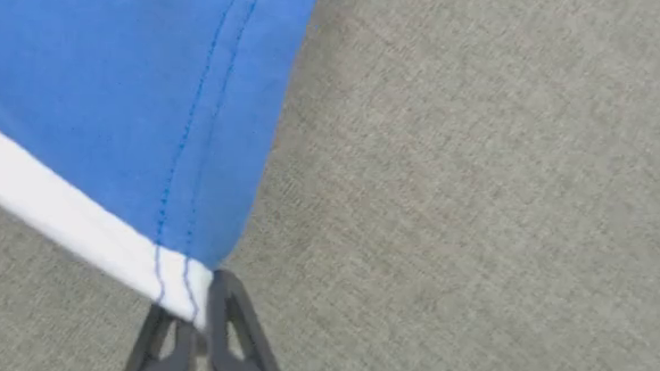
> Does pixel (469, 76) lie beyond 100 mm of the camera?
yes
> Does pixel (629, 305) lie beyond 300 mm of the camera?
no
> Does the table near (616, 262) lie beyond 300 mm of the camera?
no
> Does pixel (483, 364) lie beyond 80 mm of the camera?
yes
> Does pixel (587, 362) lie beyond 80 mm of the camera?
yes
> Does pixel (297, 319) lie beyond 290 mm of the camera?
no
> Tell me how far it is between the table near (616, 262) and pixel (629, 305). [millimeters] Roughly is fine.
~14 mm
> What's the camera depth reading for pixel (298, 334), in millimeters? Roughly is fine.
~158 mm
